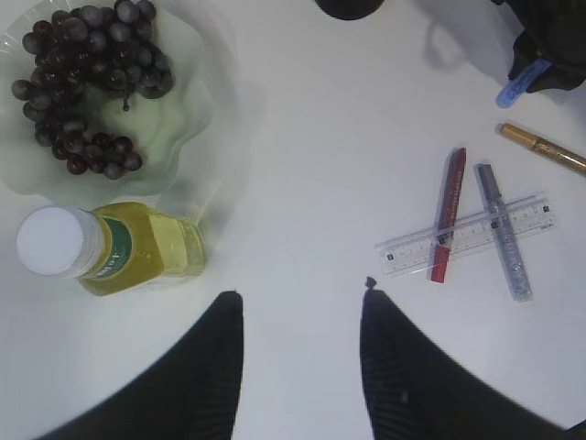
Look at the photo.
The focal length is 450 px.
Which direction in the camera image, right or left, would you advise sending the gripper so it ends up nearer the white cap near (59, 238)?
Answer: Left
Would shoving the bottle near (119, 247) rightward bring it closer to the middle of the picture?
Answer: Yes
